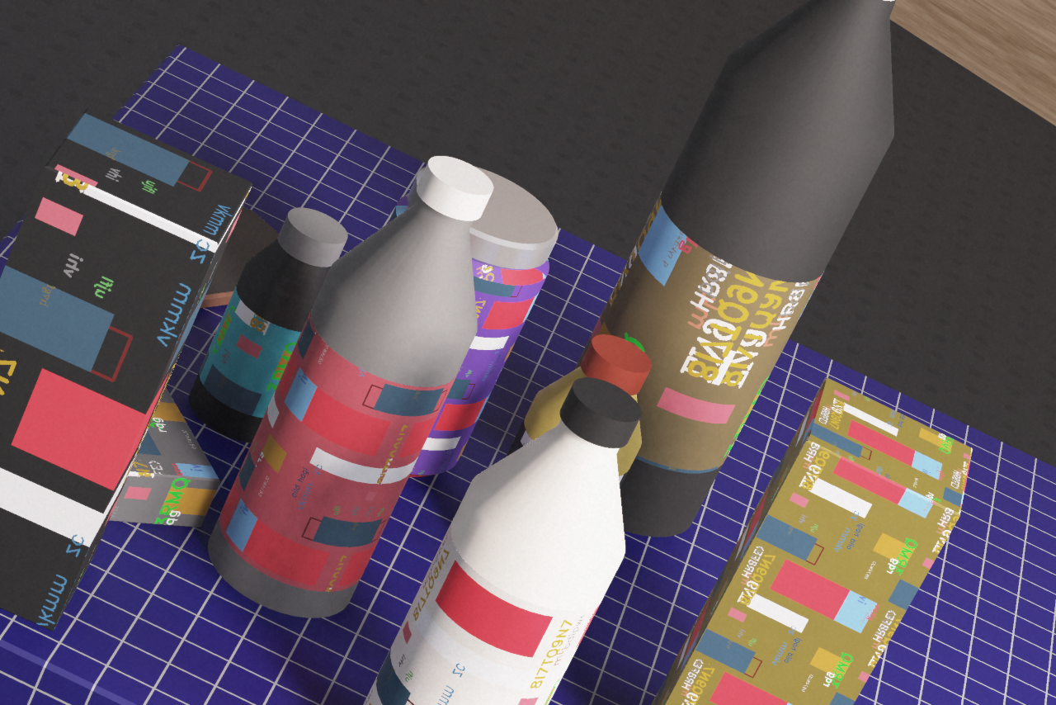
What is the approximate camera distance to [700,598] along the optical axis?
1664 mm

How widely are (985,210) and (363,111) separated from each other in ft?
2.802

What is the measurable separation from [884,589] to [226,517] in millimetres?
294

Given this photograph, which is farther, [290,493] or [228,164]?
[228,164]

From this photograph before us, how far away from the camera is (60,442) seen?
4.525 feet

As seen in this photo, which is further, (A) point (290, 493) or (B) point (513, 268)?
(B) point (513, 268)

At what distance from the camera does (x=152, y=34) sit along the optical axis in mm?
3447

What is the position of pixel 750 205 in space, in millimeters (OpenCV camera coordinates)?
(105, -69, 1607)

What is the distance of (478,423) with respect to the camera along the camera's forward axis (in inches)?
67.81

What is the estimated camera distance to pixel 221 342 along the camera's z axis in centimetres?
160.0

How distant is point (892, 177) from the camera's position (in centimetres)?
394.6

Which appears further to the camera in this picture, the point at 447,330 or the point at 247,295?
the point at 247,295

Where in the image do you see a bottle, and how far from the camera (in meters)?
(519, 566), 1.350 meters

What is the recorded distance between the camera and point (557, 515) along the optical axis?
1348 millimetres

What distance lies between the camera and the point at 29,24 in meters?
3.349

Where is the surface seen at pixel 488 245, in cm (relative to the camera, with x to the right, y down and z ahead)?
(-1.8, -5.0, 158.1)

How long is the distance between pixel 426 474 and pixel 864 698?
238 millimetres

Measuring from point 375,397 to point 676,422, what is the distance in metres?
0.252
